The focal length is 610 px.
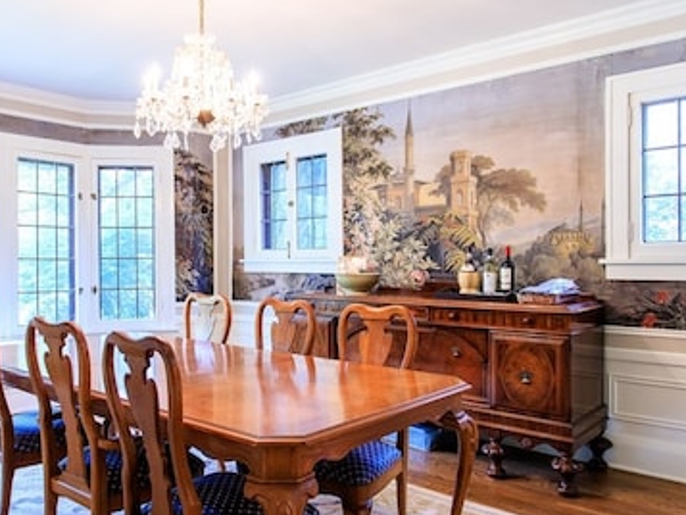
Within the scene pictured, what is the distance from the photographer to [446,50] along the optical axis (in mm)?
4310

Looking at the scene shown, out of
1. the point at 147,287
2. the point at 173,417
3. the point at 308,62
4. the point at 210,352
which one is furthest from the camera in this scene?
the point at 147,287

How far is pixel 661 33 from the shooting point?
365cm

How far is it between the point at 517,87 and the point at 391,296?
1.59 meters

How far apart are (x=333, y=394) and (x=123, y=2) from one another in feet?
8.22

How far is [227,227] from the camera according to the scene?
19.0 feet

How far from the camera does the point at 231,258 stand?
5.80 metres

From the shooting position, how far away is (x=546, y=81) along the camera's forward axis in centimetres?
401

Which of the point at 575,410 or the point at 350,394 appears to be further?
the point at 575,410

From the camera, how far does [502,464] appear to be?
364 cm

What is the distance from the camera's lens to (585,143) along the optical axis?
388 centimetres

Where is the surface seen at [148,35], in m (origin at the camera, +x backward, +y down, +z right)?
(-3.81, -1.40, -1.24)

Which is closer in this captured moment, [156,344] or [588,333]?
[156,344]

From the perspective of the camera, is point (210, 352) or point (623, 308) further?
point (623, 308)

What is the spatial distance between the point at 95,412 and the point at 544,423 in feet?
7.68

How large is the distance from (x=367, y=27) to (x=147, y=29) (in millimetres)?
1364

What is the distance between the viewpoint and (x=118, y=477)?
85.1 inches

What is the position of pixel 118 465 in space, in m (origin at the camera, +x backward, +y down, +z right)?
(-2.20, 0.78, -0.84)

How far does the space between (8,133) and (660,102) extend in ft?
15.4

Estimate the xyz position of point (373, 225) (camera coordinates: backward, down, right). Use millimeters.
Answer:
(-4818, -244, 225)

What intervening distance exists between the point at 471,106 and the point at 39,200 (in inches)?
142

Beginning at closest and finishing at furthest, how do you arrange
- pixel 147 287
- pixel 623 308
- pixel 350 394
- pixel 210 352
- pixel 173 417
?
pixel 173 417
pixel 350 394
pixel 210 352
pixel 623 308
pixel 147 287

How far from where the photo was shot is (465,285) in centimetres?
405
